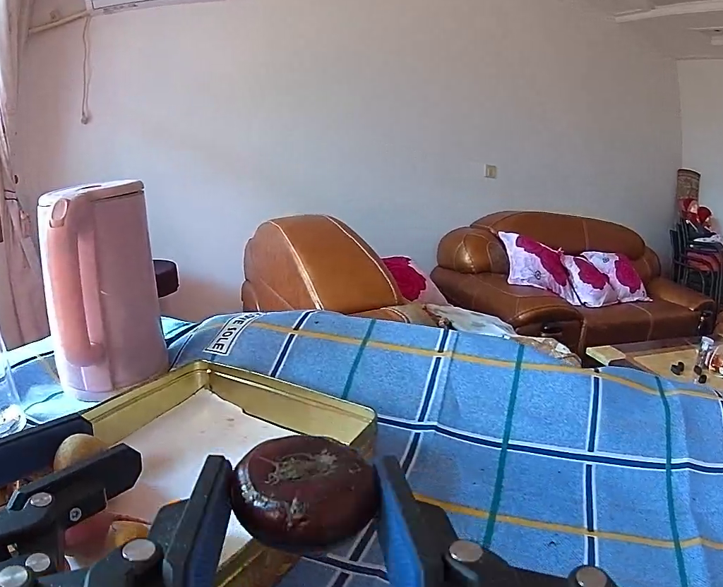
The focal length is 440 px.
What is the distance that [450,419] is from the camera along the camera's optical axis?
354mm

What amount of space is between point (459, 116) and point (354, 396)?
8.571ft

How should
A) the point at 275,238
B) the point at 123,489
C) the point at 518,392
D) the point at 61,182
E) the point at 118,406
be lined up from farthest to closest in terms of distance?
the point at 61,182
the point at 275,238
the point at 518,392
the point at 118,406
the point at 123,489

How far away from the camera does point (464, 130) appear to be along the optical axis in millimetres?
2624

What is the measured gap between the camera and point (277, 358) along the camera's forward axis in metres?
0.430

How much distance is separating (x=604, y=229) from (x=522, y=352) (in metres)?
3.009

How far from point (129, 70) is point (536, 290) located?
250.4cm

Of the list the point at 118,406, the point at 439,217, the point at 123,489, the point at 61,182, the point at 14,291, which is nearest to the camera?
the point at 123,489

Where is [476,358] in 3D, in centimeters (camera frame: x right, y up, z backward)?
(10.8, -5.8, -39.1)

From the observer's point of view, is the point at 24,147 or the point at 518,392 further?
the point at 24,147

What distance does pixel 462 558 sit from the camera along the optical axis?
0.226 ft

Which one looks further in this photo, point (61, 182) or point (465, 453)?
point (61, 182)

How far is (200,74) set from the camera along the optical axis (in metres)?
2.087

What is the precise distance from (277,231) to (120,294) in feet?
3.719

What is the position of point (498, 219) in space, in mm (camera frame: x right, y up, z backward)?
(876, 486, -2642)

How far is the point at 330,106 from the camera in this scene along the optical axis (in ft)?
7.734

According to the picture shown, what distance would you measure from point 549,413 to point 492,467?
0.238 feet

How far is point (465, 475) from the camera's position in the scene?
30.1cm

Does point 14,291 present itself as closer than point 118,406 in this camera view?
No

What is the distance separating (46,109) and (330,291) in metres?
2.061

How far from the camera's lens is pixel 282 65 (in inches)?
87.10

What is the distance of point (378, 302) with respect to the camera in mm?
1256

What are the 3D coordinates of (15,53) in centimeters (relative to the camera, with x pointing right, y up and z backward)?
(-161.6, 130.8, -139.9)
